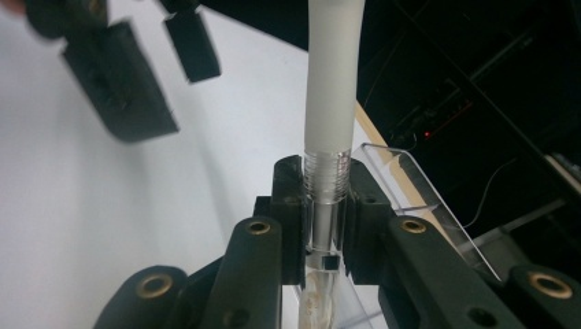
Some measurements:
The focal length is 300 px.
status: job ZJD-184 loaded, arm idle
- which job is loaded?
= ZJD-184
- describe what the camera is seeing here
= A black gripper holds a clear cylindrical piece with a whitish tube-like part above it, over a white surface with a clear plastic tray or box nearby.
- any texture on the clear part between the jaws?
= ridges like screw threads
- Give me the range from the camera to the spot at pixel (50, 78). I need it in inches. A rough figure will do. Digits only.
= 8
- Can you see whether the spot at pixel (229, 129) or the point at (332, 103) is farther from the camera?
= spot at pixel (229, 129)
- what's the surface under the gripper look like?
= plain white tabletop
